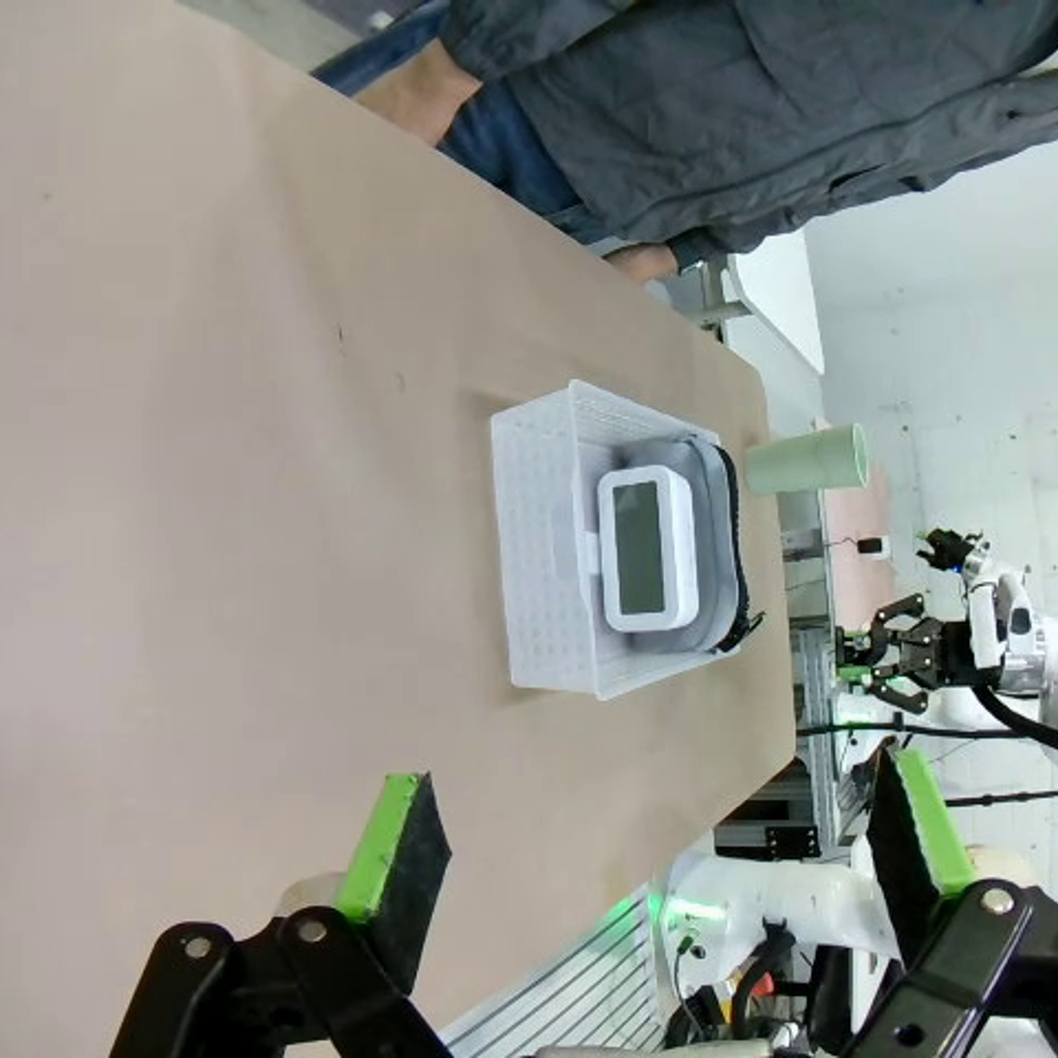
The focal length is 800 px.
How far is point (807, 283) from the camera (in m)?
1.755
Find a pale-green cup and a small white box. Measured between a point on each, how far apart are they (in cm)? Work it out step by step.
Pale-green cup: pixel (827, 457), depth ≈ 100.4 cm
Small white box: pixel (558, 441), depth ≈ 52.3 cm
Gap in the image plane ≈ 32.9 cm
Depth gap = 100.4 − 52.3 = 48.1 cm
Total distance = √(gap in the image plane² + depth gap²) = √(32.9² + 48.1²) = 58.3 cm
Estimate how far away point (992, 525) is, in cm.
306.7
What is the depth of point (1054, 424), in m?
2.930
